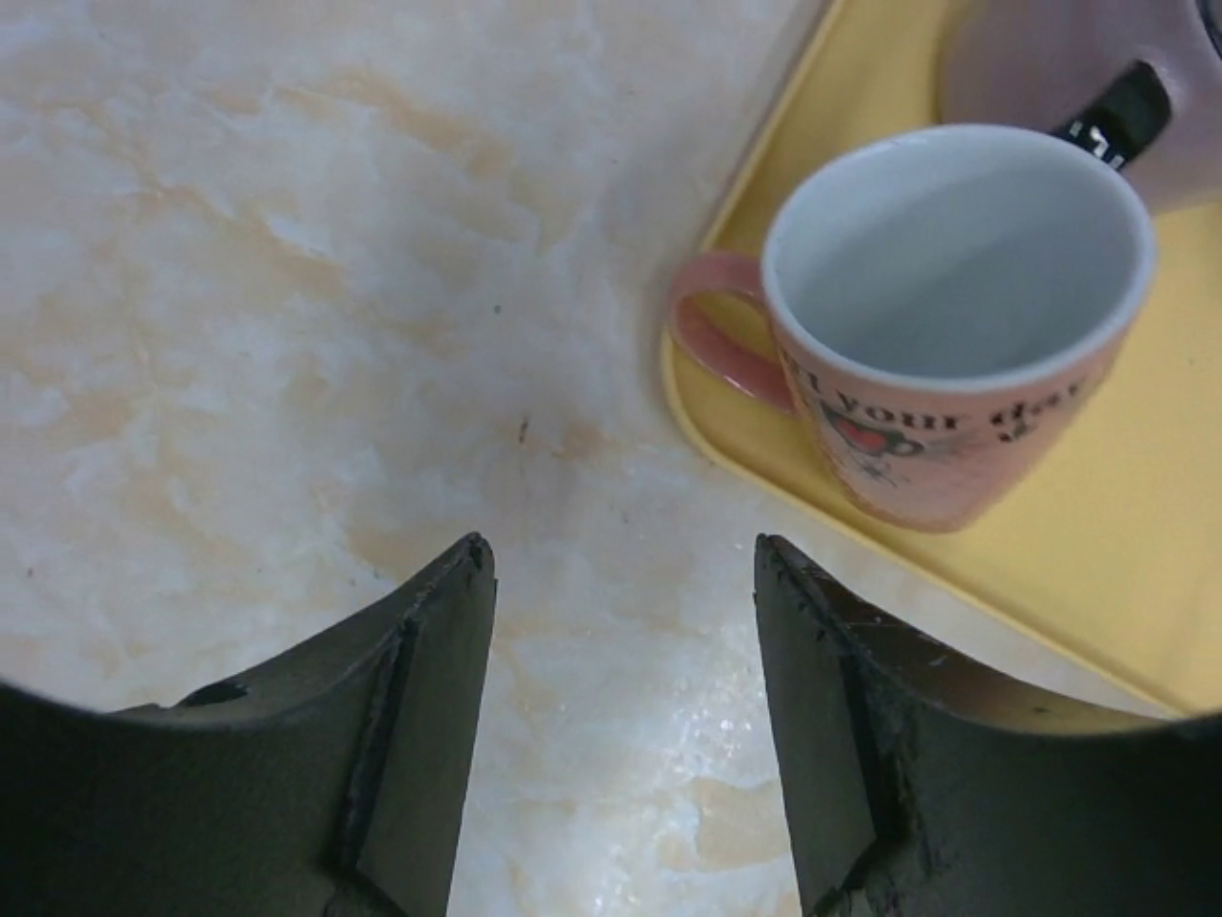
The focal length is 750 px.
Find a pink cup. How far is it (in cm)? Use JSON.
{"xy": [948, 285], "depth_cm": 18.6}
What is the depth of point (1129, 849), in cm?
4.3
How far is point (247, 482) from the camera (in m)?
0.195
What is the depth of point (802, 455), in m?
0.222
